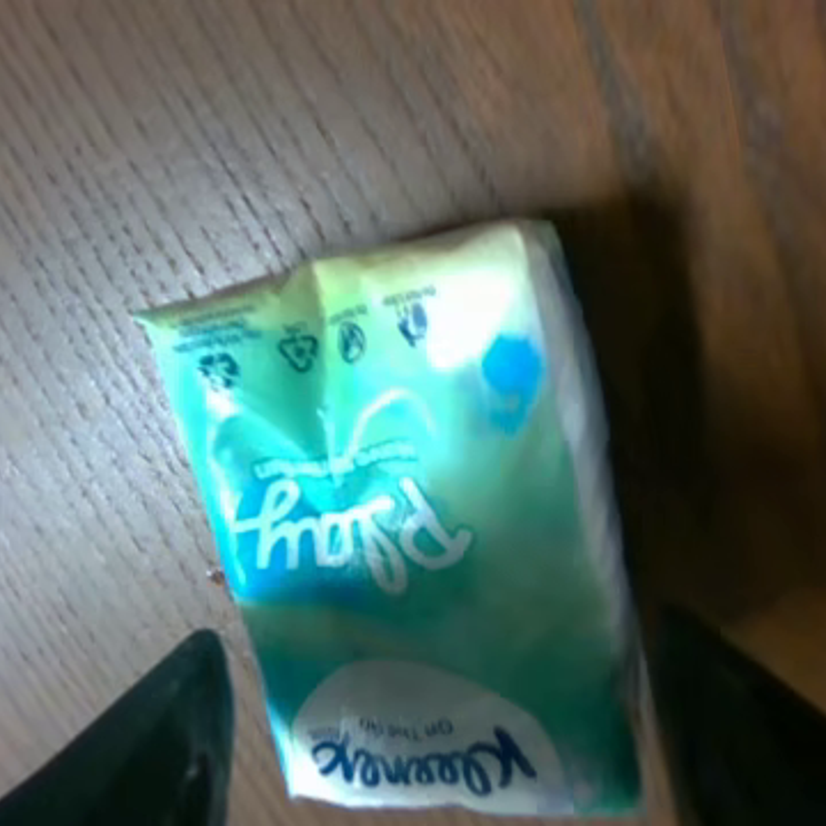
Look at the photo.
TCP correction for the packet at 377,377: Left 0.4 cm / up 4.1 cm.
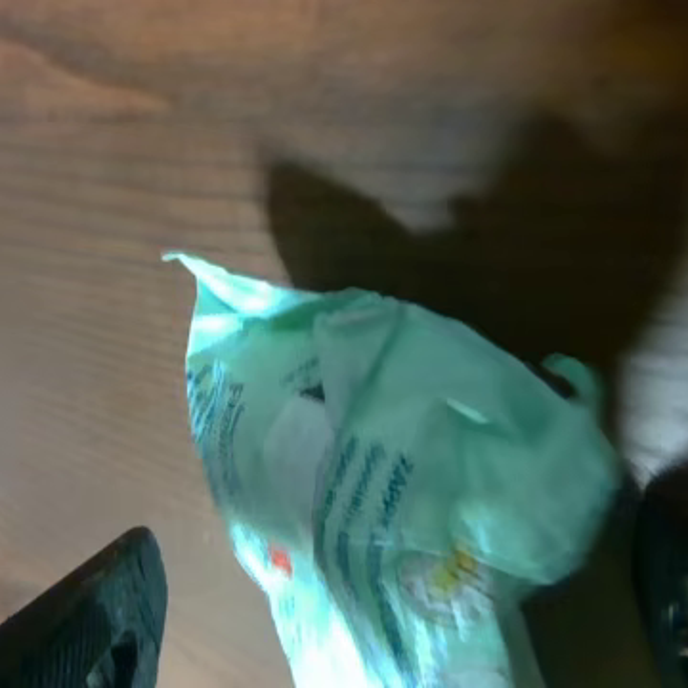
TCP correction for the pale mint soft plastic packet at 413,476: Right 0.4 cm / up 2.7 cm.
